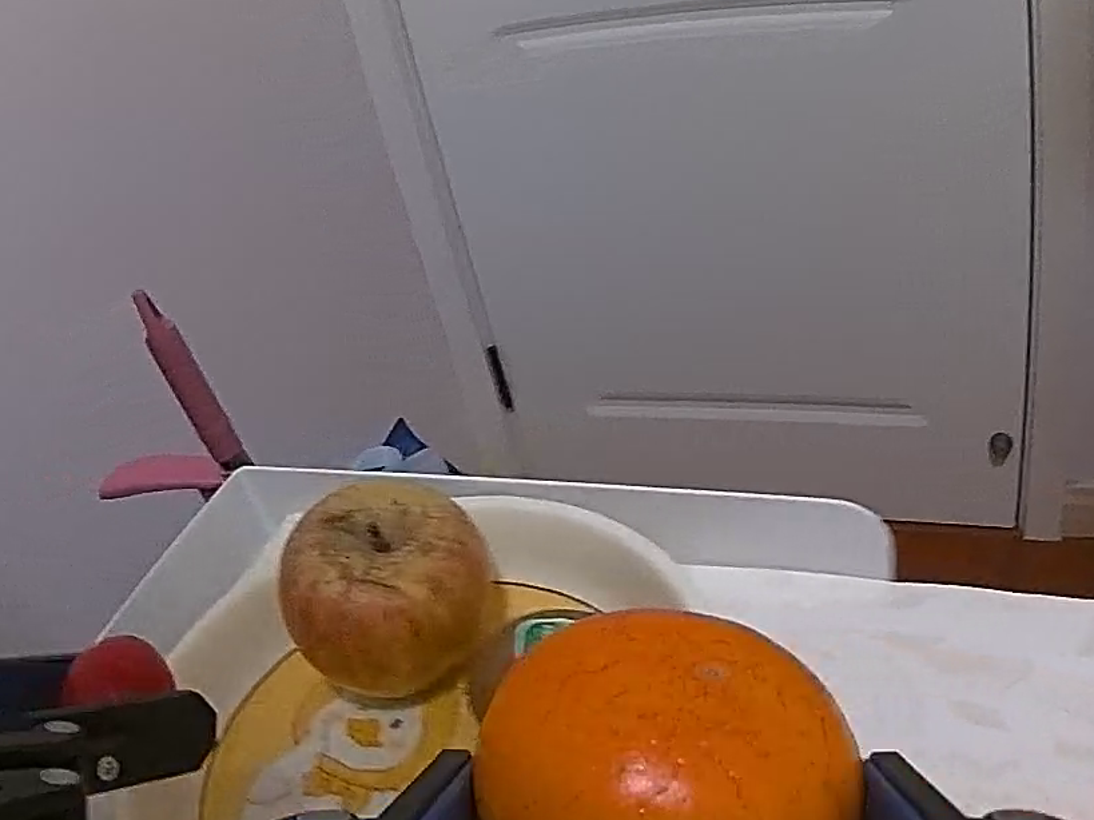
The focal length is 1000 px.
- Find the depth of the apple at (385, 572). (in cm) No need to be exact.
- ~30 centimetres
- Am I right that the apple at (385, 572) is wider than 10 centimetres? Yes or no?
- no
